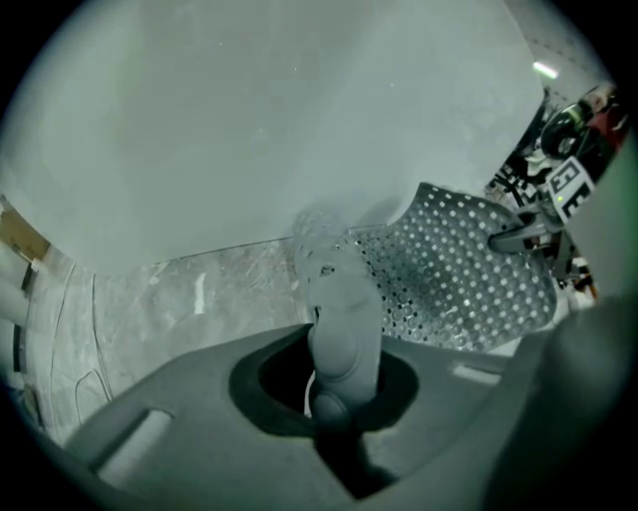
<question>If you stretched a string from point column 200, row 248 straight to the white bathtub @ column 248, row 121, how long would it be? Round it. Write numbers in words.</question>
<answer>Ten inches</answer>
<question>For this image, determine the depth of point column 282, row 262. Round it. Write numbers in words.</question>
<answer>Twelve inches</answer>
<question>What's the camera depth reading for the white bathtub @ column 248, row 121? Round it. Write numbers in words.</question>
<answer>Five inches</answer>
